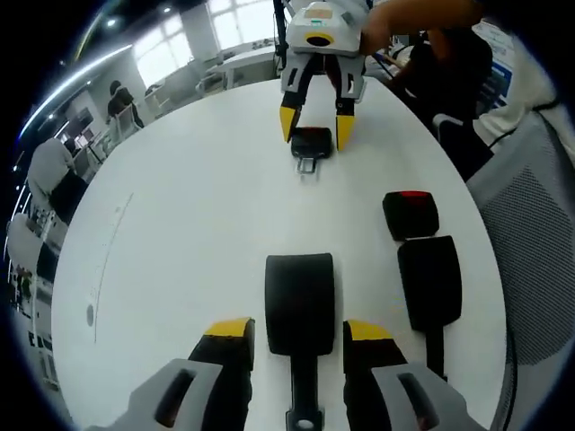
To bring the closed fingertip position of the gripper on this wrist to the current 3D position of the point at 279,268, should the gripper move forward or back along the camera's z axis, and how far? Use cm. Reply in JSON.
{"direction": "forward", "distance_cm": 2.2}

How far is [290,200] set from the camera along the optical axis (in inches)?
7.92

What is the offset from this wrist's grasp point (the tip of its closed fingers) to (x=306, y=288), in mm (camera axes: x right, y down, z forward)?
(4, -17, 13)

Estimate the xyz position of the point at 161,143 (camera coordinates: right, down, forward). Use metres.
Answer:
(-0.330, -0.210, 0.349)

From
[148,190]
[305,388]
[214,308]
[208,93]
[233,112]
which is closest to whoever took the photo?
[305,388]

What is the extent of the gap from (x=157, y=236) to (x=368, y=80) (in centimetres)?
63.8

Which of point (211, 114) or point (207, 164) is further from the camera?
point (211, 114)

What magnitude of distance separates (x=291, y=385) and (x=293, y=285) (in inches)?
3.33

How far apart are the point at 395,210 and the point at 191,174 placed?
27.3cm

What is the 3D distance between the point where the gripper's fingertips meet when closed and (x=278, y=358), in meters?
0.05

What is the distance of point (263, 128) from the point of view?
0.29 metres

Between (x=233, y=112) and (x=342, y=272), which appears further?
(x=233, y=112)

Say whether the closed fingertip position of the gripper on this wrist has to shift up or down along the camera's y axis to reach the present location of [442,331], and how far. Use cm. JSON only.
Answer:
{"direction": "down", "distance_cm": 3.0}

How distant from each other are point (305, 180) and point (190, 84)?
9.996 ft

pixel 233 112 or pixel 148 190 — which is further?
pixel 233 112

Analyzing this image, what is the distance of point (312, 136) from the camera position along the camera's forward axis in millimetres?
221

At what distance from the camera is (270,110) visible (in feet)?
1.07

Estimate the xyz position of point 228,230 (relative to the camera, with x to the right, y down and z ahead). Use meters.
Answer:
(-0.070, 0.002, 0.191)

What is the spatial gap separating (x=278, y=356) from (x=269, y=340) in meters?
0.02

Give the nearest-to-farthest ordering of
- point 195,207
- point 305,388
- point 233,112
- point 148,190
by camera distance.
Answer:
point 305,388 → point 195,207 → point 148,190 → point 233,112

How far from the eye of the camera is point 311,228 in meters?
0.18

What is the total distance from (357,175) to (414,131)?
0.18 meters

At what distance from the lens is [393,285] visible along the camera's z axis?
0.14 meters

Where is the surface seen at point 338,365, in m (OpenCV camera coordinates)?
(0.033, 0.107, 0.118)

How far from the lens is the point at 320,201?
196 millimetres

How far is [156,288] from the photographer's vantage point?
0.16 m

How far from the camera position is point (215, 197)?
8.57 inches
